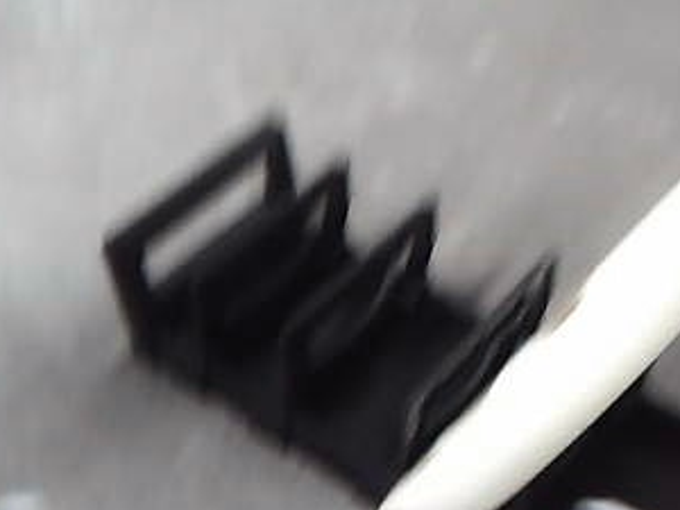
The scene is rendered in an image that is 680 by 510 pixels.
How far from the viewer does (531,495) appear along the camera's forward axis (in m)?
0.381

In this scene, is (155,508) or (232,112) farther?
(232,112)

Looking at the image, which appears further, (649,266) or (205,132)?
(205,132)

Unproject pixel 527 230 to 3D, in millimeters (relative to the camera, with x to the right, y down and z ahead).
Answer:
(102, -13, 565)

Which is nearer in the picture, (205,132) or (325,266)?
(325,266)

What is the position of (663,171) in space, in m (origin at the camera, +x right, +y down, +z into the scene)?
(0.183, -0.047, 0.590)

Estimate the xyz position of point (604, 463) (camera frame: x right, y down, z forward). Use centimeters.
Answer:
(11.5, 9.1, 44.2)

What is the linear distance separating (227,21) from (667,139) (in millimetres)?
322

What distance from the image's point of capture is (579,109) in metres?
0.638

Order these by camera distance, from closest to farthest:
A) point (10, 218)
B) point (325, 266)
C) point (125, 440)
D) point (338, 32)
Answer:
point (125, 440)
point (325, 266)
point (10, 218)
point (338, 32)

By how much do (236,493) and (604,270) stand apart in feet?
0.752

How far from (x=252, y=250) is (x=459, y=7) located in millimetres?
331

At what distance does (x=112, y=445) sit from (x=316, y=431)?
101mm

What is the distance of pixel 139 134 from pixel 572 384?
0.438 meters

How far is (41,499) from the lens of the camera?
17.98 inches

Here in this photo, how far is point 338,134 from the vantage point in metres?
0.643

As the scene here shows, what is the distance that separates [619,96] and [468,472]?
401mm

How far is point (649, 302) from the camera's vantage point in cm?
28.2

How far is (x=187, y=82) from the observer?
0.700m

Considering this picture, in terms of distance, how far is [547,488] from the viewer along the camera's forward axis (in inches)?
16.65

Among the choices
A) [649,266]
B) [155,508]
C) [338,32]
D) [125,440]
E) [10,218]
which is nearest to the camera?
[649,266]

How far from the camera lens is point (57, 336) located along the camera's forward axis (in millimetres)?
534

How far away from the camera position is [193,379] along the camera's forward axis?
48.8 cm
